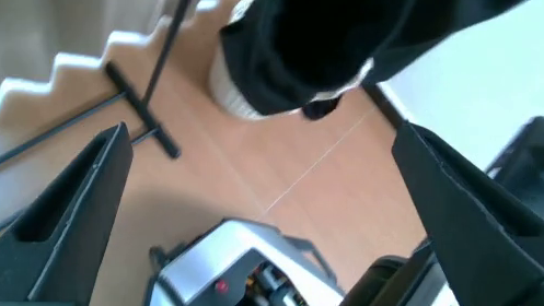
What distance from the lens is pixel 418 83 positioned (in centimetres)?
155.3

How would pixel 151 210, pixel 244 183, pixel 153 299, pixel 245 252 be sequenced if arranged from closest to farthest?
pixel 153 299
pixel 245 252
pixel 151 210
pixel 244 183

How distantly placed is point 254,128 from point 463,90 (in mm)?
830

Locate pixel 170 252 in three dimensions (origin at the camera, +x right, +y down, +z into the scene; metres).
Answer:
(-0.309, 0.303, 1.054)

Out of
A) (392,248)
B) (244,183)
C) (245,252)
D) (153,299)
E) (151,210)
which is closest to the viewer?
(153,299)

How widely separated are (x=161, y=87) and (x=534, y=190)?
3.580 ft

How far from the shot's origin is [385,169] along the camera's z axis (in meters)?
1.588

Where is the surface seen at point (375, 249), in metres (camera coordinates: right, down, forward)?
(0.399, 0.375, 1.422)

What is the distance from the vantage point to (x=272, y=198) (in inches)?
50.96

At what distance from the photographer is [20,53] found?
855 millimetres

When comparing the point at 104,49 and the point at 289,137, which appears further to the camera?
the point at 289,137

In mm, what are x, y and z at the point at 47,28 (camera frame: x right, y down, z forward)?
(-603, -335, 894)

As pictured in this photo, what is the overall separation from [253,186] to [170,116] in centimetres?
38.6

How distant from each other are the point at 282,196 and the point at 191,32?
0.738 meters

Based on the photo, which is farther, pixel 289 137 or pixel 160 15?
pixel 289 137

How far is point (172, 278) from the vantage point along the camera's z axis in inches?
32.57

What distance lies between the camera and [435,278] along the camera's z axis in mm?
380

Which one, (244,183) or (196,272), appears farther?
(244,183)

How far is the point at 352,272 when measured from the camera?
1342 millimetres

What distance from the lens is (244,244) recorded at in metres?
0.940

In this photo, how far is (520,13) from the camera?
1221 millimetres

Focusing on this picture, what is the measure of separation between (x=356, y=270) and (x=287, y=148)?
0.523 m

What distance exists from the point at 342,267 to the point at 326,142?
49.2 centimetres
